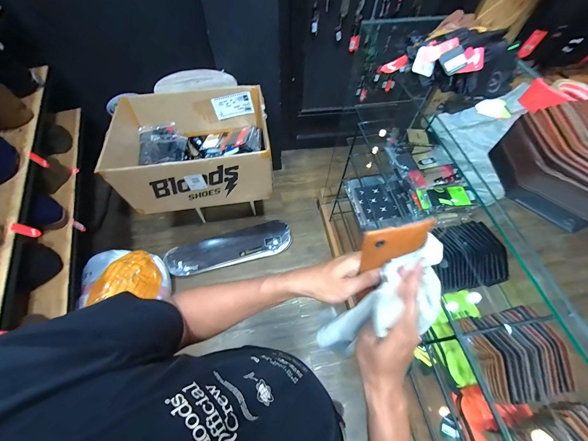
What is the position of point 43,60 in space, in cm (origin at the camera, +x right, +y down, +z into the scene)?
(-104.1, -66.2, 103.7)

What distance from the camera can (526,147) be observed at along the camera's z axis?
44.0cm

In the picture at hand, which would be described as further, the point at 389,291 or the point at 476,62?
the point at 476,62

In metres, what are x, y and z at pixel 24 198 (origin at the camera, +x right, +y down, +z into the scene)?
(-0.898, -0.074, 0.833)

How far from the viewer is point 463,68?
58.0 centimetres

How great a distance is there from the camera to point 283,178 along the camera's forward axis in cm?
181.1

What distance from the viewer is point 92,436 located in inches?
7.19

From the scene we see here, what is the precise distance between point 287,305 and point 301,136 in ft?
3.892

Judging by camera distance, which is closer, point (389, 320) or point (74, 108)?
point (389, 320)

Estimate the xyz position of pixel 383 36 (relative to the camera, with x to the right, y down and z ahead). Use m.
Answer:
(0.490, -1.003, 1.361)

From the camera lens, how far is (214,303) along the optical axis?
1.313 ft

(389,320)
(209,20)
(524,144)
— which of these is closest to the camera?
(389,320)

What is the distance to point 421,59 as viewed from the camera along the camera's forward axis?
2.000 ft

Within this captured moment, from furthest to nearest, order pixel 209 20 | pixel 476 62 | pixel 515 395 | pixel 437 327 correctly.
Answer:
pixel 209 20 → pixel 437 327 → pixel 515 395 → pixel 476 62

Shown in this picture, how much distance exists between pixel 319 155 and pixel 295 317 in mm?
1195

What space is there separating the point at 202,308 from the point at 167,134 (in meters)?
1.209

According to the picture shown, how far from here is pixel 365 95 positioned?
5.477 ft

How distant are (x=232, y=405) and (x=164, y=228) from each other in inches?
63.43

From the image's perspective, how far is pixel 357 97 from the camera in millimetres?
1675

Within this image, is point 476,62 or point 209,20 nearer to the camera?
point 476,62

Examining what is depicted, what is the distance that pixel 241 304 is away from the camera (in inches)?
15.31

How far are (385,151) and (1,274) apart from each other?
55.70 inches

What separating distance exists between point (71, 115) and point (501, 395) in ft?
6.857
